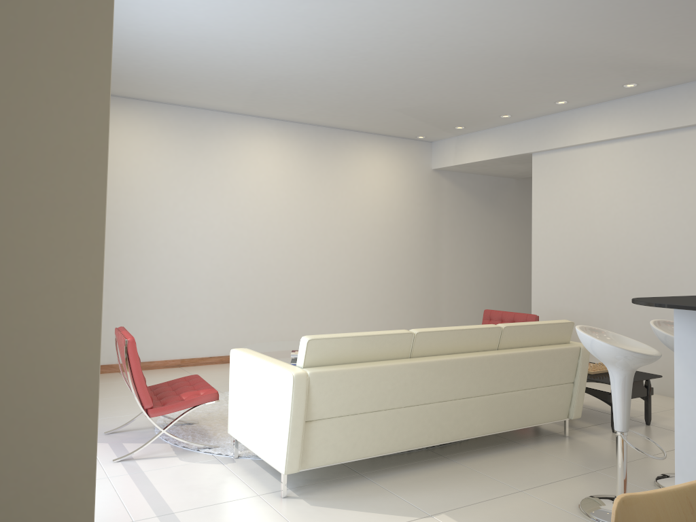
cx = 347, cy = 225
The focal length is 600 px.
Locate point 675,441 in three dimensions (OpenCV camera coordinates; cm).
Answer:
(163, 108, 300)

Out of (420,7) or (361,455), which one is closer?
(361,455)

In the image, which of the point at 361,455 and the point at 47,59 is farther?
the point at 361,455

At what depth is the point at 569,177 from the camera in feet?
24.1

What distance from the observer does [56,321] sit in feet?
4.41

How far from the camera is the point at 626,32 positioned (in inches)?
187

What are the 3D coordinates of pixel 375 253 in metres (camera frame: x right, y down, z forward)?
(0.40, 0.41, 8.83)

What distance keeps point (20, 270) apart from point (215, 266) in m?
6.33

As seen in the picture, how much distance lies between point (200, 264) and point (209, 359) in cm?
120

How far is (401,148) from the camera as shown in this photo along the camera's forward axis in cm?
915

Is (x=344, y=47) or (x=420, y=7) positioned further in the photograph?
(x=344, y=47)

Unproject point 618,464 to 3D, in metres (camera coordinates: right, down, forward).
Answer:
(1.49, 1.32, 3.31)

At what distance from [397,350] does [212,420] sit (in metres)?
2.02

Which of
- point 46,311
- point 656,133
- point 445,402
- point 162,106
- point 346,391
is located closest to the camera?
point 46,311

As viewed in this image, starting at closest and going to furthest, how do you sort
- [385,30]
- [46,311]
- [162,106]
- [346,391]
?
[46,311]
[346,391]
[385,30]
[162,106]

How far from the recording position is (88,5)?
140 cm

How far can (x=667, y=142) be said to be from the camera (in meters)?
6.31

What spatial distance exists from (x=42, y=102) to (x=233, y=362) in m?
3.01

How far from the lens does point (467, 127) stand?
835 cm

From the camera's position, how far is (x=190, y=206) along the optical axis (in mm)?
7415

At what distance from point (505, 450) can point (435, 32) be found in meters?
3.25

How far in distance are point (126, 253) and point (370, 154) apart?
146 inches

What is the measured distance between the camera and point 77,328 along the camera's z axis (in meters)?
1.36
